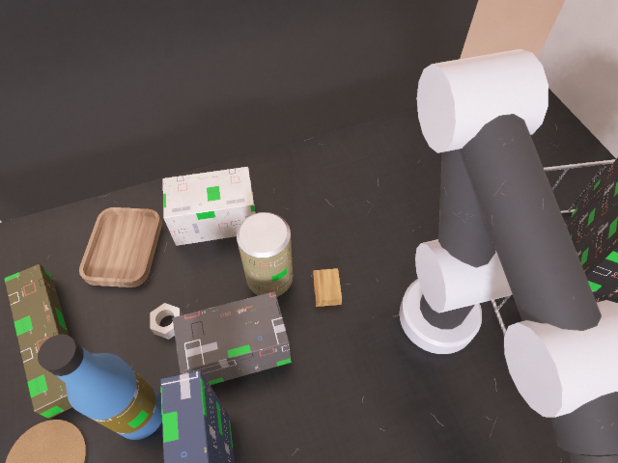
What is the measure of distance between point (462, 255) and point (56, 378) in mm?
488

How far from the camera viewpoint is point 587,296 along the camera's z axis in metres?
0.388

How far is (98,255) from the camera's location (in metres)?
0.704

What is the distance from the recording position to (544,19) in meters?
2.269

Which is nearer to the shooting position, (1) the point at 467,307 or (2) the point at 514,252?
(2) the point at 514,252

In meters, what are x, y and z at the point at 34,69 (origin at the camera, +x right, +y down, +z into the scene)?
(-0.467, -0.275, 0.816)

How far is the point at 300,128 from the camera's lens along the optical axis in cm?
117.0

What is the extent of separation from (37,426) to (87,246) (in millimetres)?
245

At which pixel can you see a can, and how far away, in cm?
(266,253), 56.9 cm

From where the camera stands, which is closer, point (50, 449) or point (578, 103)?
point (50, 449)

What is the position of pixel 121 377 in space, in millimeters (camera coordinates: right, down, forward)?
(-181, 141, 462)

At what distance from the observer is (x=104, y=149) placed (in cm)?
100.4

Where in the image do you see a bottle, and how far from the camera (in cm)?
(103, 388), 44.3 cm

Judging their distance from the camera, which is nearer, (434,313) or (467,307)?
(467,307)

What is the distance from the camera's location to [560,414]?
1.245 feet

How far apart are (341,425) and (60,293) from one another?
16.76 inches

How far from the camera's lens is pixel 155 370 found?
24.23 inches

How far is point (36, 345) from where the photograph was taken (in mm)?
592

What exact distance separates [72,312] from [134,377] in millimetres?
225
